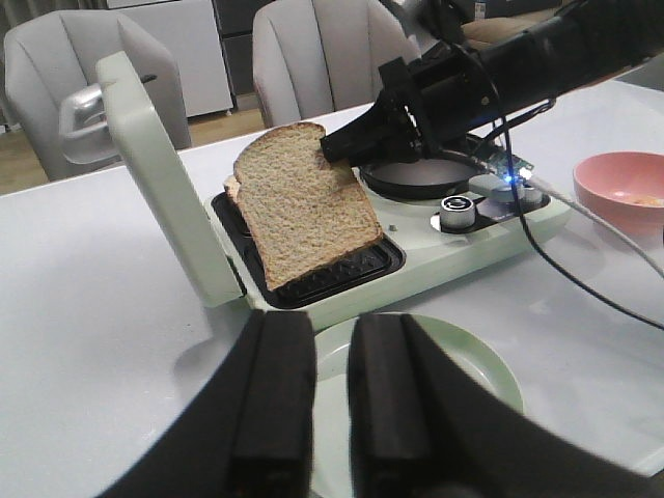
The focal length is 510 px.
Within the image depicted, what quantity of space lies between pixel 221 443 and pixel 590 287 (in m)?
0.500

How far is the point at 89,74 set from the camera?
1.592m

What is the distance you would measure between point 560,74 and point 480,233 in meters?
0.171

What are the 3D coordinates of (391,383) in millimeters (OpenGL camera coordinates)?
(10, -28, -90)

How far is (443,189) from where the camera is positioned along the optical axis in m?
0.545

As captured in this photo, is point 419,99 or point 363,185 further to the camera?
point 363,185

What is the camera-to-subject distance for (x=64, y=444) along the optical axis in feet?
1.309

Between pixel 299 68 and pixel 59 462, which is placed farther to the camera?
pixel 299 68

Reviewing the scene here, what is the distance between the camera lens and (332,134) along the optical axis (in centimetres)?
42.9

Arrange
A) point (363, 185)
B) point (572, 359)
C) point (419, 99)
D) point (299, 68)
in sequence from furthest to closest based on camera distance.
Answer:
point (299, 68) > point (363, 185) > point (572, 359) > point (419, 99)

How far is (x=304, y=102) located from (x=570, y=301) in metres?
1.088

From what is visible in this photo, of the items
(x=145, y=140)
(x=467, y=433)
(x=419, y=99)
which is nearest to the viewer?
(x=467, y=433)

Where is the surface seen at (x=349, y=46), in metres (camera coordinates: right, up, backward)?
(0.046, 0.507, -1.439)

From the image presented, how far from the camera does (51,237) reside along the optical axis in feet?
2.261

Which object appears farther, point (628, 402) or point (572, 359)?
point (572, 359)

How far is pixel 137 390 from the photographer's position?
440 millimetres

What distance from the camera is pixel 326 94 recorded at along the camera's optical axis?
147.6cm

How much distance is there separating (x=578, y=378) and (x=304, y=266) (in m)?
0.235

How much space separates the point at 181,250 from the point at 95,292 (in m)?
0.279

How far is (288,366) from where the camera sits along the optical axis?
0.299ft

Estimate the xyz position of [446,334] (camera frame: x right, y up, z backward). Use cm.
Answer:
(9.7, -9.3, -43.5)

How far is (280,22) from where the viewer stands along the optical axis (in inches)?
54.01

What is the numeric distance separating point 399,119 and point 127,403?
0.323 meters
